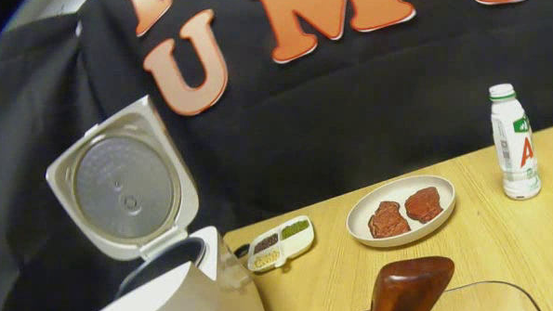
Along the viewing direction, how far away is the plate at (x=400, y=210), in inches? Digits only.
20.1
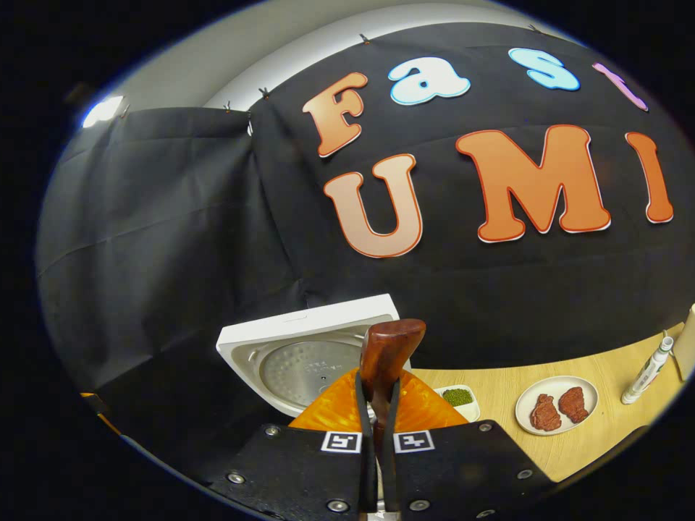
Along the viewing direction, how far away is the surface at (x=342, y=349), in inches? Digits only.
9.7
